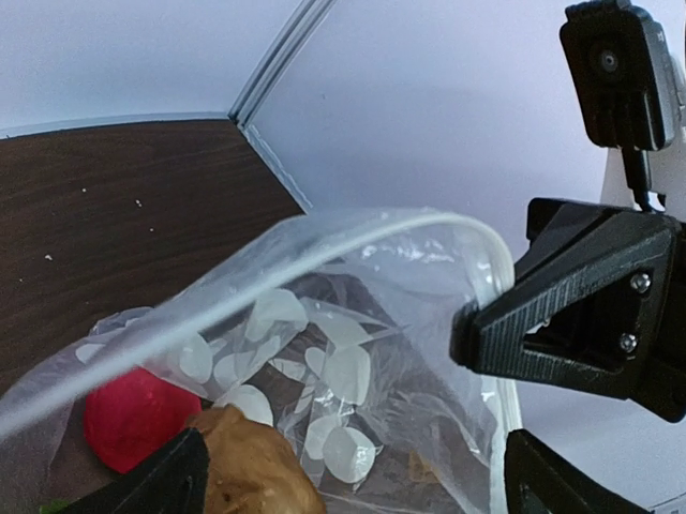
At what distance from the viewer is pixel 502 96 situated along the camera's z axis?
377 mm

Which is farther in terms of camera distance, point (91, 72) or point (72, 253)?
point (91, 72)

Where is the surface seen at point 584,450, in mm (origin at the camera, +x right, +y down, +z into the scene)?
(377, 295, 450)

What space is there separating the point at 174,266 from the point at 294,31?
1.261 ft

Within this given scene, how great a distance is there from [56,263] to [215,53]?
345 millimetres

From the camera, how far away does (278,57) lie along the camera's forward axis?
1.555 ft

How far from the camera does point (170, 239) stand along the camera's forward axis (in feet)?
1.047

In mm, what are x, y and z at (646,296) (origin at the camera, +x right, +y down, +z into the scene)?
(94, 9, 88)

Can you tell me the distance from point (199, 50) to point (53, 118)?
0.669 ft

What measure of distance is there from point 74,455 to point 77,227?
0.192 meters

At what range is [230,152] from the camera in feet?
1.501

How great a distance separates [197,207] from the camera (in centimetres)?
36.5

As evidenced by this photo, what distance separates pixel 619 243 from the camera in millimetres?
88

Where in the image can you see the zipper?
[315, 257]

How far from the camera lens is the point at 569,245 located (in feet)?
0.321

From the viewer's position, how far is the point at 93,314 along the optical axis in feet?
0.752

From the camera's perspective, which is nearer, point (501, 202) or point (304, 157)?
point (501, 202)

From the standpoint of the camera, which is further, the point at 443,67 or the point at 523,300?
the point at 443,67
